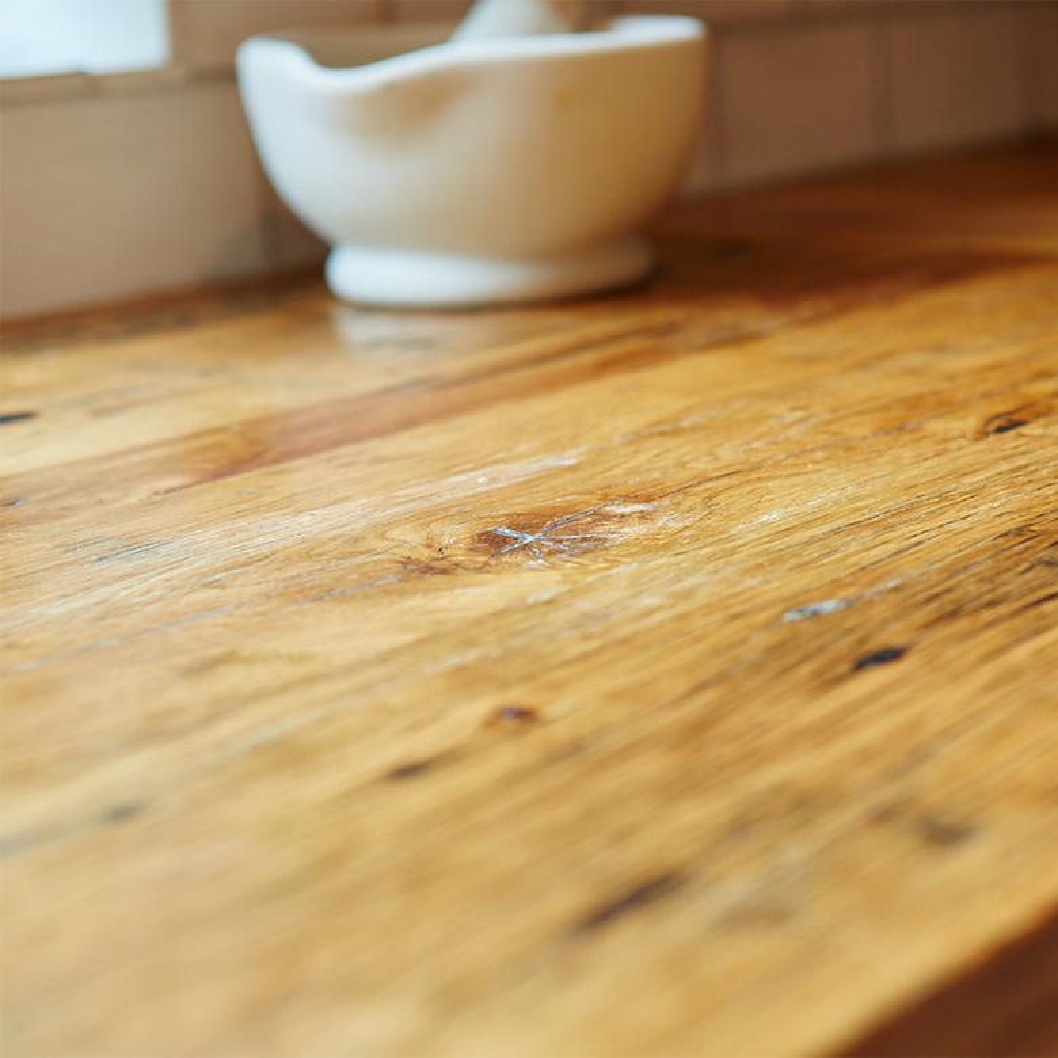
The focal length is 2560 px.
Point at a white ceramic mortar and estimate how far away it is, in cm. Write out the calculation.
Location: (478, 152)
Edges: (259, 152), (691, 149)
Size in pixels = √((691 - 259)² + (152 - 149)²) = 432 px
Actual size ≈ 13.0 cm
Depth = focal length × actual size / size in pixels = 2560 × 13.0 / 432 = 77.0 cm
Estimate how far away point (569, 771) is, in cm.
47.7
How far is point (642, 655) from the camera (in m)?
0.510
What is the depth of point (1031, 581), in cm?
53.1
